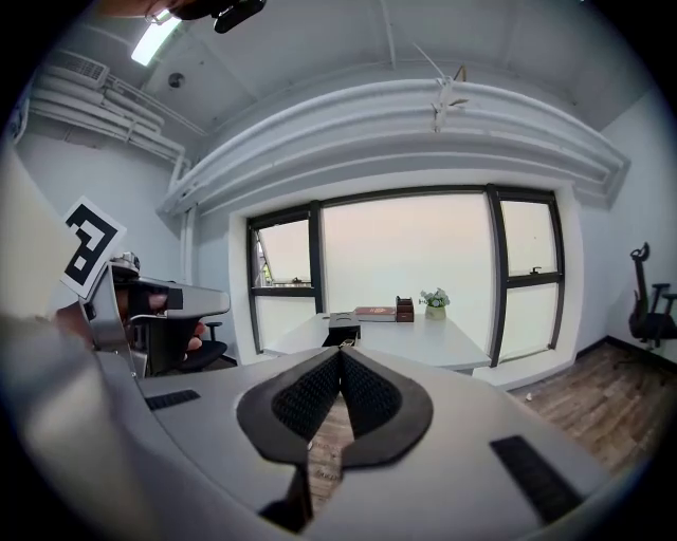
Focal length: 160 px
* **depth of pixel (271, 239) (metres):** 1.8
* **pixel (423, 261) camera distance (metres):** 1.3
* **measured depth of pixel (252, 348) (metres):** 1.7
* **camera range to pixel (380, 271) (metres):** 1.4
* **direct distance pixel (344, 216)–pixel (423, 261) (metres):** 0.8
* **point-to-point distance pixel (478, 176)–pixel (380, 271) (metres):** 1.2
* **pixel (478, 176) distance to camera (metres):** 0.9
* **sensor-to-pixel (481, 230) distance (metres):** 1.1
